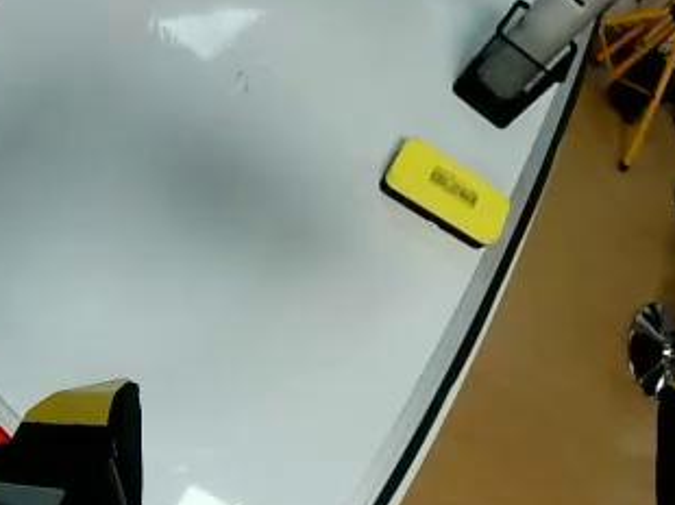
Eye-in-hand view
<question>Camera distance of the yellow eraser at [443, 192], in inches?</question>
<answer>I'd estimate 15.1 inches.</answer>
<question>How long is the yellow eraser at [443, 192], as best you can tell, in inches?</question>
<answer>My estimate is 4.5 inches.</answer>
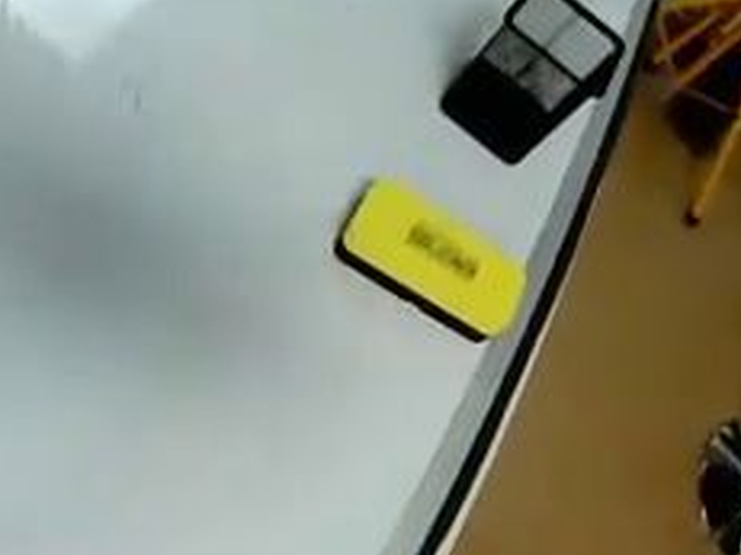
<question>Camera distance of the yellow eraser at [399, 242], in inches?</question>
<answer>I'd estimate 15.0 inches.</answer>
